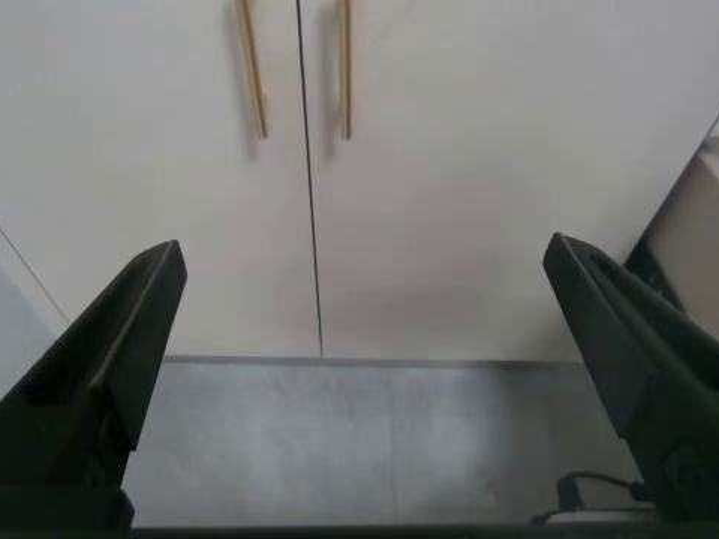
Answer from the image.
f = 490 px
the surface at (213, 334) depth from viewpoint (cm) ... 78.7
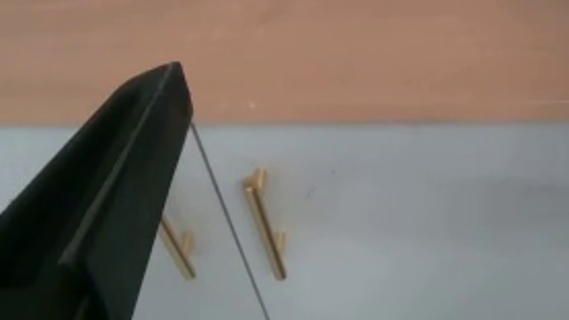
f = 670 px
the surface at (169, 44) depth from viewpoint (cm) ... 47.9
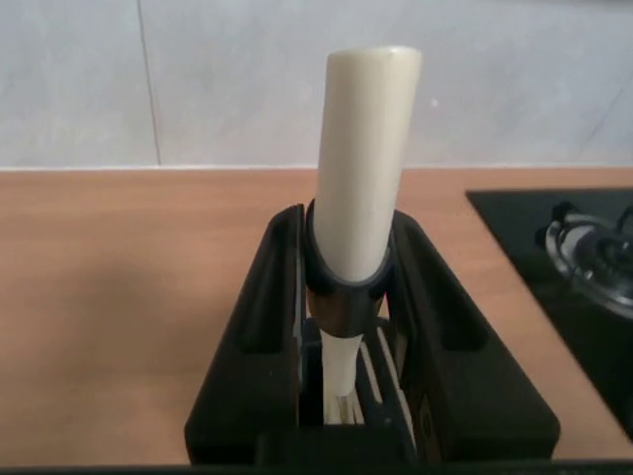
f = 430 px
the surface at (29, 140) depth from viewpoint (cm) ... 61.8
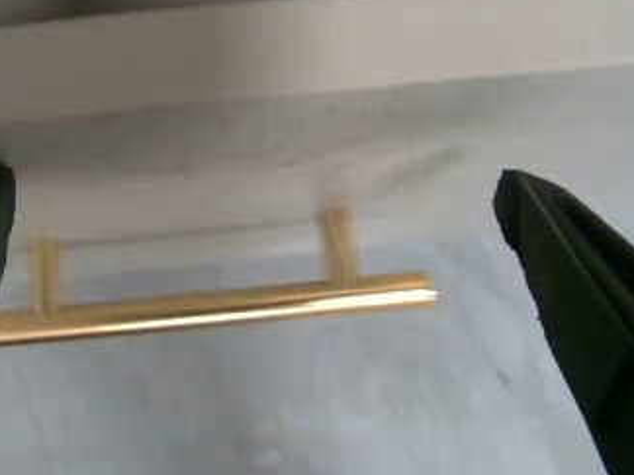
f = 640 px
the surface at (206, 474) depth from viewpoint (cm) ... 64.4
